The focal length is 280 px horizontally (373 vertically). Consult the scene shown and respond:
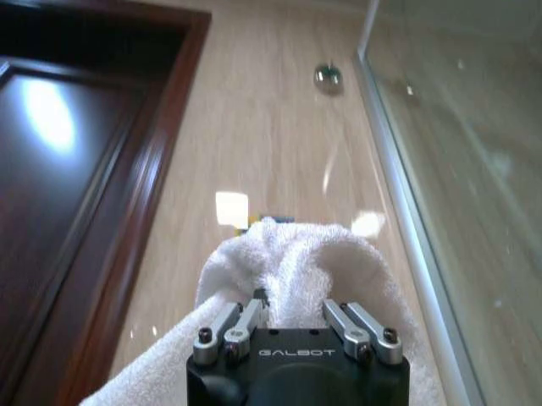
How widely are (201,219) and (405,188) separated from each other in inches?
18.41

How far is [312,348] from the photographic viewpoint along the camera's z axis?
132 millimetres

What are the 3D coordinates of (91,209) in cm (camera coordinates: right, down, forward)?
(-44.1, 0.3, 65.8)

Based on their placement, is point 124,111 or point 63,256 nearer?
point 63,256

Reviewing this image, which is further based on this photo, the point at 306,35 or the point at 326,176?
the point at 306,35

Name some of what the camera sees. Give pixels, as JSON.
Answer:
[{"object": "glass shower panel", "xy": [474, 169]}, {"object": "towel", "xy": [289, 254]}]

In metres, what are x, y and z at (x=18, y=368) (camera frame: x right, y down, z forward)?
(-0.454, 0.213, 0.484)

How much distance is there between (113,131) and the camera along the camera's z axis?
801mm

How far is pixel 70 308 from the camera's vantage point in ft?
1.779

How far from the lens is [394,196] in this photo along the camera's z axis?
0.657m

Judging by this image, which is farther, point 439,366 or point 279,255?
point 439,366

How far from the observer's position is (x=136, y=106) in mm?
877

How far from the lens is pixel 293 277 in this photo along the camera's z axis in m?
0.195

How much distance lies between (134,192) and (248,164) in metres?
0.256

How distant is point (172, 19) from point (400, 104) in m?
0.774

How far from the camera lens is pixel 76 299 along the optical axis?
55.1 cm

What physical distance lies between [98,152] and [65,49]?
447 mm

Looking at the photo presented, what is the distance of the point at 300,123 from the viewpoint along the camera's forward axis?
75.6 cm
